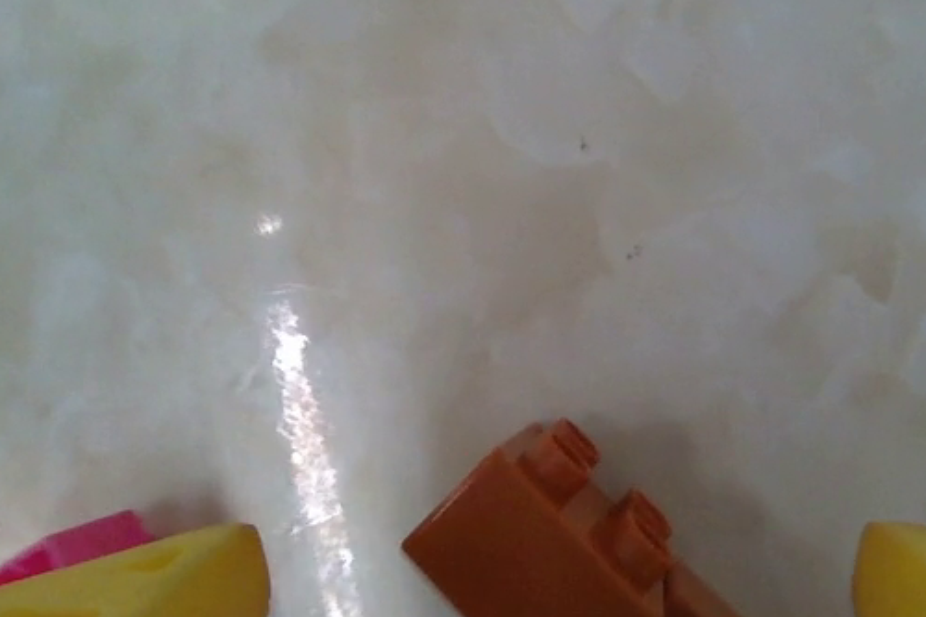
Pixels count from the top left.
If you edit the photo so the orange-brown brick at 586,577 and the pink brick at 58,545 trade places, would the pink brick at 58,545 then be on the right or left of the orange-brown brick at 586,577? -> Right
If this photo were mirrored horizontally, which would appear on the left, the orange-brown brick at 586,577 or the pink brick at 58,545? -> The orange-brown brick
